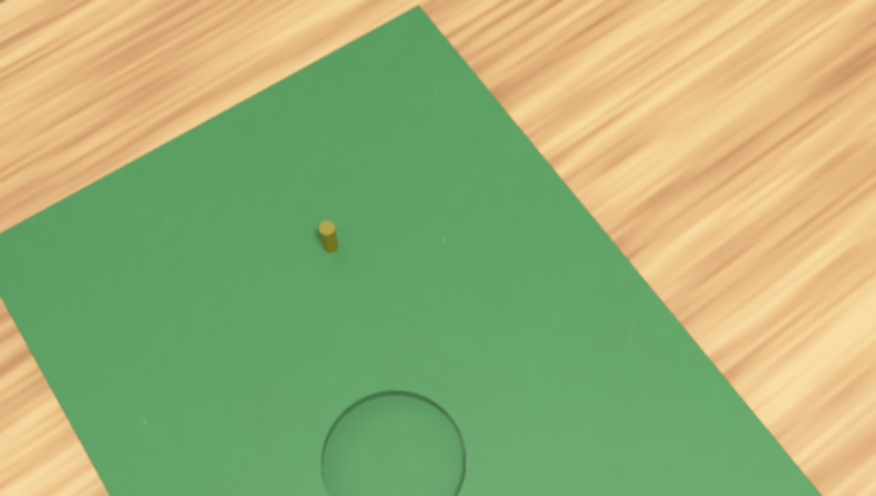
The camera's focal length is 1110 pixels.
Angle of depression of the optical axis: 65°
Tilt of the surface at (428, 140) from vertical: 90°
